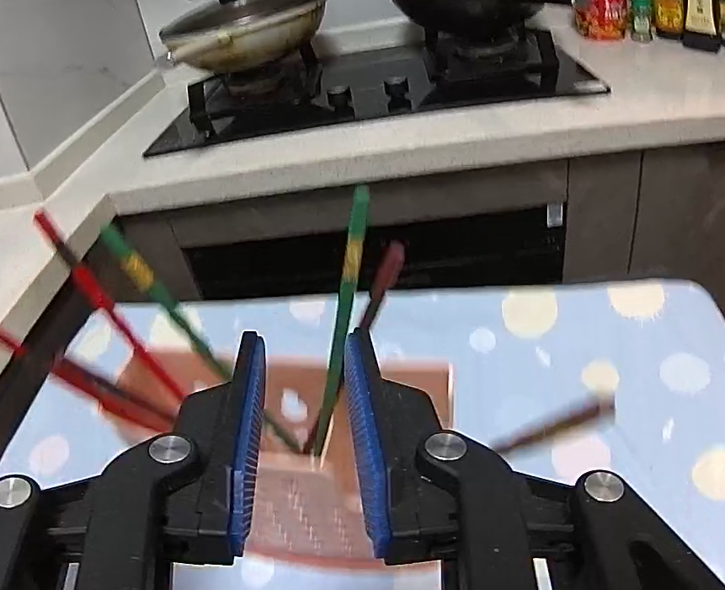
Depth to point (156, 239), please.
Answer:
Its depth is about 30.6in.
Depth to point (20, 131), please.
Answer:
Its depth is about 26.6in.
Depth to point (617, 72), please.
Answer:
Its depth is about 30.2in.
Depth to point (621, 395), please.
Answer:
Its depth is about 15.1in.
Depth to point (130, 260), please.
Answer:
Its depth is about 10.0in.
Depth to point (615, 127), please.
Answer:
Its depth is about 24.4in.
